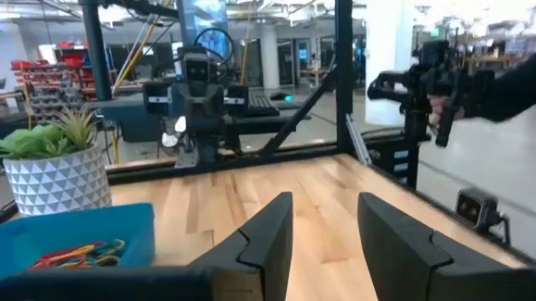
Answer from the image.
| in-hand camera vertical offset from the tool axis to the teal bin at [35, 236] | down by 15 centimetres |
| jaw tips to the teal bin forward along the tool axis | 19 centimetres |
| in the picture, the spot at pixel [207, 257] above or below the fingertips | below |
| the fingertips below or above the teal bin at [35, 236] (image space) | above |
